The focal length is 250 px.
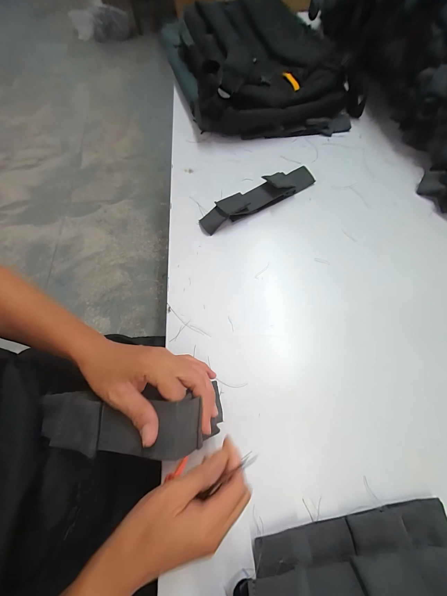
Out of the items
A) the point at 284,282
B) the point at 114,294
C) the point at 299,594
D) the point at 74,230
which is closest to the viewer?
the point at 299,594

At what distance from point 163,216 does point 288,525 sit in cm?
152.5

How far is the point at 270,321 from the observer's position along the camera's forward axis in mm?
361

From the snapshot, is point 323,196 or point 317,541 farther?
point 323,196

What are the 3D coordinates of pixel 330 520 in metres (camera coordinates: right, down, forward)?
(0.113, 0.235, 0.260)

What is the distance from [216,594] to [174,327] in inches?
11.11

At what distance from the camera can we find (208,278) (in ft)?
1.305

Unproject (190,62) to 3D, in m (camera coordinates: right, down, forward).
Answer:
(-0.079, -0.566, 0.592)

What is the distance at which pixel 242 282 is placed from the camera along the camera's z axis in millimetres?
388

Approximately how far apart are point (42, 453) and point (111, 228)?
154.1 cm

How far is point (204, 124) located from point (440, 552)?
0.737 meters

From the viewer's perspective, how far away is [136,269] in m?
1.373

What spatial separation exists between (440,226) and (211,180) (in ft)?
1.373

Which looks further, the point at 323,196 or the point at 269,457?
the point at 323,196

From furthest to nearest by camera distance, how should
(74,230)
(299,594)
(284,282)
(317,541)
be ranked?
(74,230) → (284,282) → (317,541) → (299,594)

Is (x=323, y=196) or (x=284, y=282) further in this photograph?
(x=323, y=196)

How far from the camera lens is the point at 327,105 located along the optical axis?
0.526 meters

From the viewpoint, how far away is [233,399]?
318 millimetres

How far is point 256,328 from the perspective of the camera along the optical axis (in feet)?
1.170

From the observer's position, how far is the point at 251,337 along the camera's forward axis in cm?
35.3

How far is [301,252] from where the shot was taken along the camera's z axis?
0.405 m

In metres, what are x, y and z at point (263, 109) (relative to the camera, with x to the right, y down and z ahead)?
(0.079, -0.375, 0.490)

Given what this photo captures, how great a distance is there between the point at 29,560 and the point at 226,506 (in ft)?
0.661
